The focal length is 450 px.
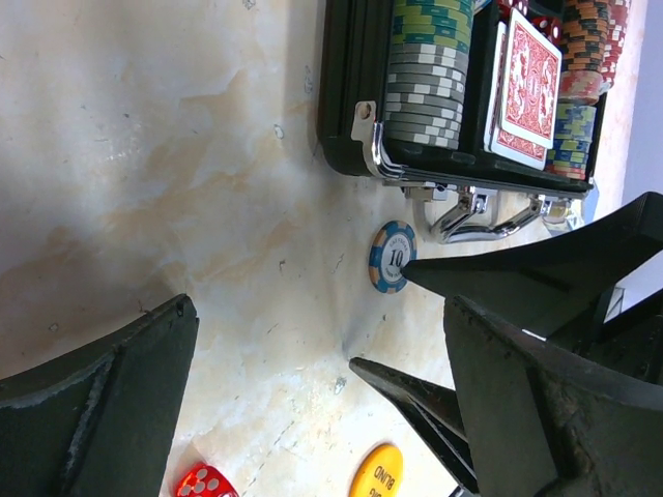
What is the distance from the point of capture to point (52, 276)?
0.123 metres

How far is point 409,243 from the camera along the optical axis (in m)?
0.250

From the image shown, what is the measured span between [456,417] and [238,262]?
10.0cm

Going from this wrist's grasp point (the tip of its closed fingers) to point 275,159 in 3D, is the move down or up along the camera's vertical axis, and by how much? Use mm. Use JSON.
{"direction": "up", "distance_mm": 54}

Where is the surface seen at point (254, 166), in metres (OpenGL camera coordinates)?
(-0.029, 0.031, -0.167)

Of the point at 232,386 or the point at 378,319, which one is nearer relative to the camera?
the point at 232,386

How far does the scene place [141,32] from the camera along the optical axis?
0.130 meters

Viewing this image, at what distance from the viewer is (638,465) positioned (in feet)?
0.197

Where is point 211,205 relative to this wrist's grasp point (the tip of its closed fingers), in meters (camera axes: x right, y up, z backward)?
(-0.038, 0.035, -0.008)

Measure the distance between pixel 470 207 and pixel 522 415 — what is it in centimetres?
15.3

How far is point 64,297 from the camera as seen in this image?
126mm

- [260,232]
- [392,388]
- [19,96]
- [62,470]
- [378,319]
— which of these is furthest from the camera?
[378,319]

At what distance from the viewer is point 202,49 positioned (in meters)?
0.145

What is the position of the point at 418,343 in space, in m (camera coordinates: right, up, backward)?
(0.054, -0.059, -0.280)

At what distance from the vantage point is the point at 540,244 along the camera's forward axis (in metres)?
0.194

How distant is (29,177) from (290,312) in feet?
0.363

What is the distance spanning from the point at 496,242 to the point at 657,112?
18.64 inches

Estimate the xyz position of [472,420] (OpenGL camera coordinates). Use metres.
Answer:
(0.038, -0.047, -0.121)

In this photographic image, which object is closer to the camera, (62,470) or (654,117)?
(62,470)

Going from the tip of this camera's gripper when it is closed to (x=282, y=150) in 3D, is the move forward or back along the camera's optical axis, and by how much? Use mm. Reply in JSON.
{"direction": "forward", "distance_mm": 27}

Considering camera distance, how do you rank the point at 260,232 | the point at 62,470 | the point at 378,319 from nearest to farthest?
the point at 62,470, the point at 260,232, the point at 378,319

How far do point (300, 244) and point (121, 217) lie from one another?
77mm

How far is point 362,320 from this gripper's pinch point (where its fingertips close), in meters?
0.088

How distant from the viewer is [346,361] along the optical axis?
0.750 ft

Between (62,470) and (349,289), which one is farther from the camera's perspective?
(349,289)

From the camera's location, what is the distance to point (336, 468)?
0.238m

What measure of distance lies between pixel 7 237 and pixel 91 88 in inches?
1.82
